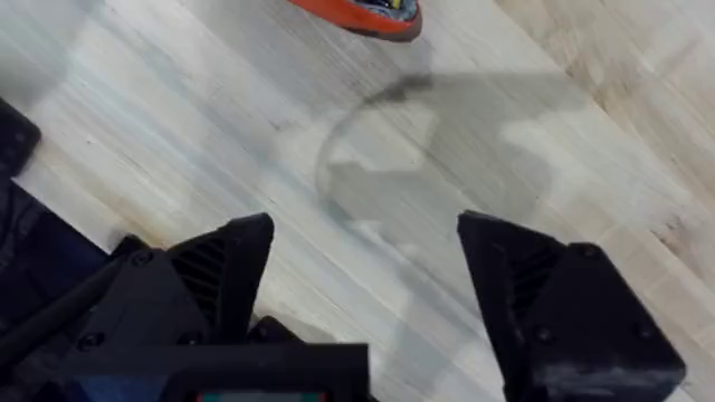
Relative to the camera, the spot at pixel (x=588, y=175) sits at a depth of 0.379m.
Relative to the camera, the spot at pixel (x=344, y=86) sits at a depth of 0.378m.
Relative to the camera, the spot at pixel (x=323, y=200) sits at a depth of 0.410m.
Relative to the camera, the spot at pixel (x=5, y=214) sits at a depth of 0.447m.
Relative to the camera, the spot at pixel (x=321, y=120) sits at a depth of 0.388m.
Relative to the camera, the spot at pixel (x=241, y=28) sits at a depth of 0.372m.
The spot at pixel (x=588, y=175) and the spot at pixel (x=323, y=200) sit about 0.251m from each other.
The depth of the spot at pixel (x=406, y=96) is 0.375m.
